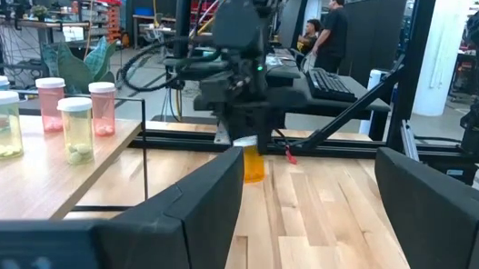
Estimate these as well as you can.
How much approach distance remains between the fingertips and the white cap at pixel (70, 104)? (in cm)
15.8 cm
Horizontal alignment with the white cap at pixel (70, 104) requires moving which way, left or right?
left
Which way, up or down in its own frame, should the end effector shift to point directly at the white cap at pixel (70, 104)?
down
